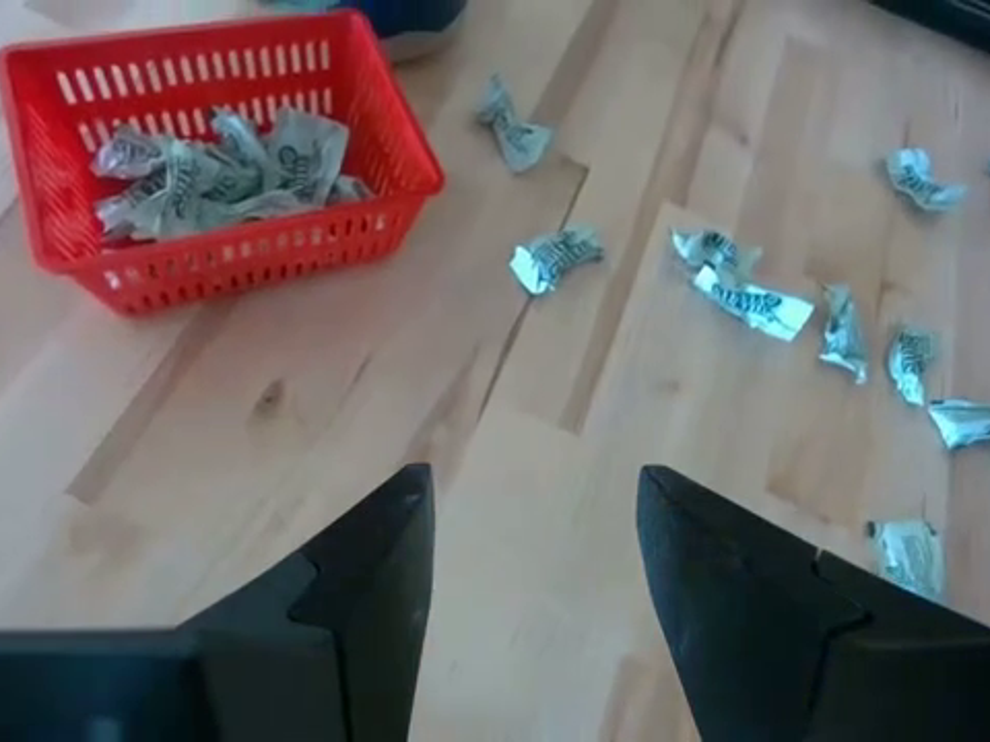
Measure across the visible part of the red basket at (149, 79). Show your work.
Real span ≈ 15.0 cm
Edge pixels: (21, 190), (412, 115)
Span in pixels = √((412 - 21)² + (190 - 115)²) = 398 px
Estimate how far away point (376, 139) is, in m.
0.32
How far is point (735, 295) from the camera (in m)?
0.33
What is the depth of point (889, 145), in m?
0.43
